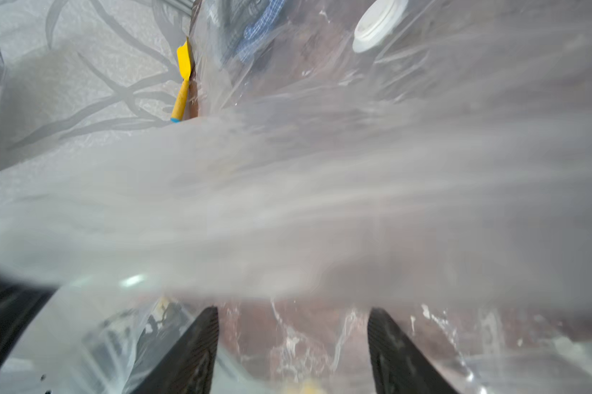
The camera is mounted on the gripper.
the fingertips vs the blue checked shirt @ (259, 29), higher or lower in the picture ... Lower.
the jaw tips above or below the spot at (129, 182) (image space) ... Below.
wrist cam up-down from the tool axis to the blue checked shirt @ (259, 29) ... Up 115 millimetres.
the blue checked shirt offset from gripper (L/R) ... Left 53 millimetres.
